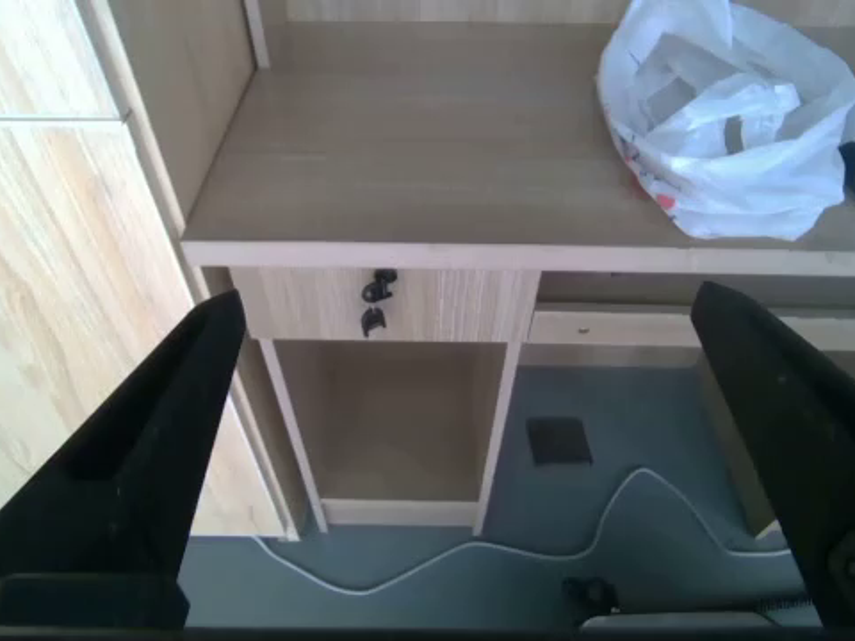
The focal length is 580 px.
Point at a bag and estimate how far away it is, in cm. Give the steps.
Pixel: (725, 95)
Endpoints: (605, 117), (842, 121)
Size in the image = √((842 - 605)² + (121 - 117)²) = 237 px
Real size ≈ 20.2 cm
Distance = focal length · real size / size in the image = 580 · 20.2 / 237 = 49.4 cm
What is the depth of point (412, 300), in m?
0.57
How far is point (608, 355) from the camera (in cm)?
124.2
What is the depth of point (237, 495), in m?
0.85
